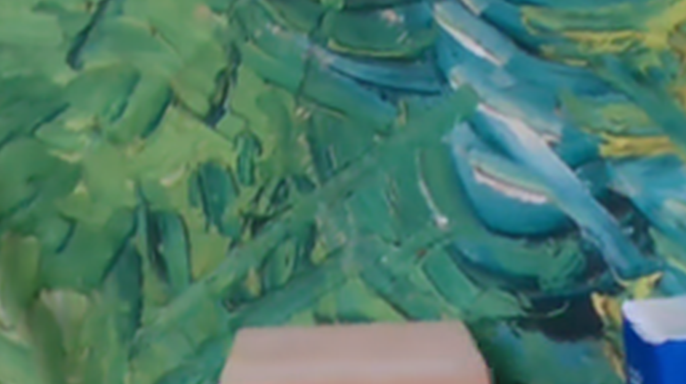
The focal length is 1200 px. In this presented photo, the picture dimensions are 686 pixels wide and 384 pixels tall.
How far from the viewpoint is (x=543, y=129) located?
1.062 feet

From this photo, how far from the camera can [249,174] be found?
32.4 cm

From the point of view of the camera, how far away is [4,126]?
0.322 m

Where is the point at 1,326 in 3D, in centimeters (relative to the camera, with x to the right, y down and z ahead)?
(-8.9, 3.5, 32.6)

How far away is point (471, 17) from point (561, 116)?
0.036 m

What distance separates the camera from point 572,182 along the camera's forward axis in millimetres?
325

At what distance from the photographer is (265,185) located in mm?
324

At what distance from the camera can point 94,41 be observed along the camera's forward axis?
32.0 cm

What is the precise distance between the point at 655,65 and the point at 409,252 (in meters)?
0.084

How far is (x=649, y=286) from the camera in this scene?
0.329 metres

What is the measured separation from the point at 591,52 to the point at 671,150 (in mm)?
35

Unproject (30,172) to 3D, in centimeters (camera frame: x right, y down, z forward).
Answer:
(-8.1, -0.6, 32.3)

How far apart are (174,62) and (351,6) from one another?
4.9 centimetres

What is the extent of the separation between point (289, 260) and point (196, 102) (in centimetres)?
4.9

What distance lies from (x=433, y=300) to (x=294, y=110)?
63 millimetres

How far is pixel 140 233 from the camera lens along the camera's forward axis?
0.325 meters

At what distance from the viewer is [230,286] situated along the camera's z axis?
0.326 m

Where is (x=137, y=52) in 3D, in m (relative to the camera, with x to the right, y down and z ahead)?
(-0.054, -0.037, 0.320)
